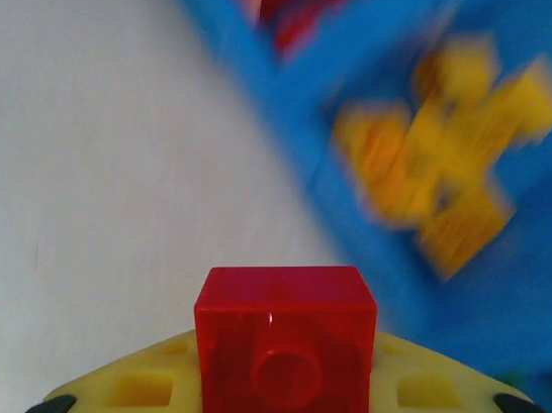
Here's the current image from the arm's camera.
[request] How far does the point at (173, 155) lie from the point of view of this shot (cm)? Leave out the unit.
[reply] 23.7
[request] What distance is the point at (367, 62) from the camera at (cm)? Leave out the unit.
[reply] 17.3
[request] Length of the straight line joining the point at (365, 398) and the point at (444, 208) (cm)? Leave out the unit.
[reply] 20.9
